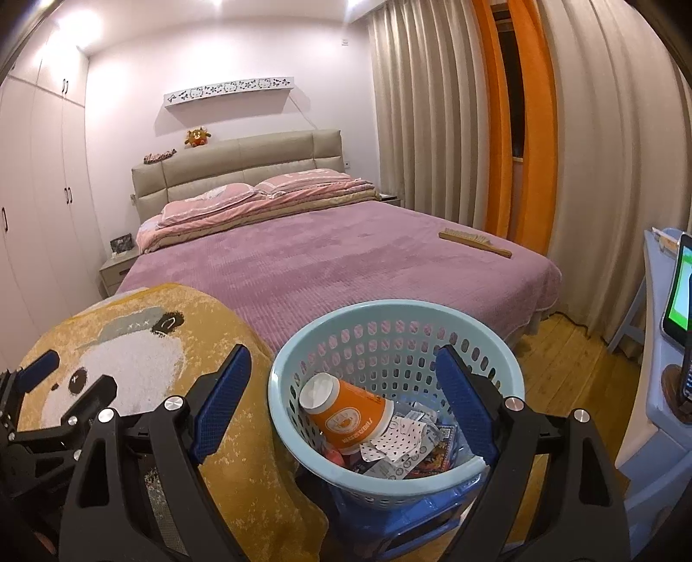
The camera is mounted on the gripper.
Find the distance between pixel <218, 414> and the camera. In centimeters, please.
8.3 centimeters

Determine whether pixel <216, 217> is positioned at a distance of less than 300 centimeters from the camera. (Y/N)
Y

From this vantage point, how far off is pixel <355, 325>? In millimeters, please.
367 millimeters

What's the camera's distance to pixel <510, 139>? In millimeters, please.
1300 millimeters

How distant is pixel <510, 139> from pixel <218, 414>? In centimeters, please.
190.8 centimeters

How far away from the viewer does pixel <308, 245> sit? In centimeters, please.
111.9 centimeters

